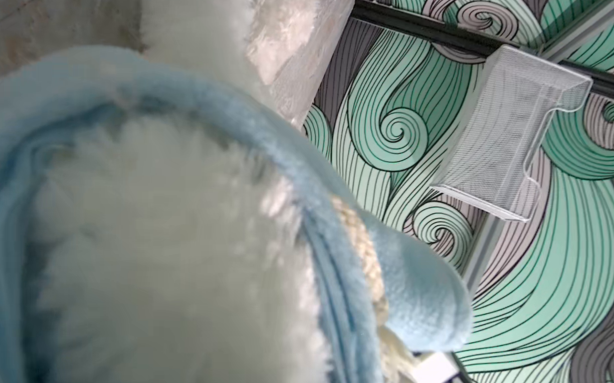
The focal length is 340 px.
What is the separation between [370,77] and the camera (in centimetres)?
78.6

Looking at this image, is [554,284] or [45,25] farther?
[554,284]

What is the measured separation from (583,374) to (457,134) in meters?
0.467

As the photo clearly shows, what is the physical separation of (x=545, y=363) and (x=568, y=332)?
70mm

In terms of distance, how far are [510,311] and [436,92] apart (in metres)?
0.433

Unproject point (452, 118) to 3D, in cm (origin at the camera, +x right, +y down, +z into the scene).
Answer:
(30.1, -14.9, 77.2)

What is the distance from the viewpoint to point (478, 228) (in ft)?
2.467

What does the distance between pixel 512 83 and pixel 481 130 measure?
9.8 cm

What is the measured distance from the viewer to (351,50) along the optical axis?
2.592ft

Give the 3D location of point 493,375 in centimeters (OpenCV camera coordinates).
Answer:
(34.9, 32.8, 74.5)

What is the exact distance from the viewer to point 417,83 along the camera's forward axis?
78.0 cm

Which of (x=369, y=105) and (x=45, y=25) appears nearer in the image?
(x=45, y=25)

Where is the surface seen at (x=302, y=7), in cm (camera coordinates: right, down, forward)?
(-0.5, -13.7, 26.1)

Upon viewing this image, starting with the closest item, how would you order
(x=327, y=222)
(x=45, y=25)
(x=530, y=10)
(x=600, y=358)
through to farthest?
(x=327, y=222)
(x=45, y=25)
(x=530, y=10)
(x=600, y=358)

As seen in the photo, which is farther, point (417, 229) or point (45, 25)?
point (417, 229)

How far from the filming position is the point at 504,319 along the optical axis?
748 millimetres

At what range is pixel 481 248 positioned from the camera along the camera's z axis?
0.732 meters

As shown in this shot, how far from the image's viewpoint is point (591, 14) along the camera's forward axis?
1.931ft

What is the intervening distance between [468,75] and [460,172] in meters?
0.222

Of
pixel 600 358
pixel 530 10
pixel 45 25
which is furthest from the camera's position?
pixel 600 358

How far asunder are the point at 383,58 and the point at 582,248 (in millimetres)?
517

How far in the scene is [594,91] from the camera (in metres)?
0.760

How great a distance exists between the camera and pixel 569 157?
759 mm
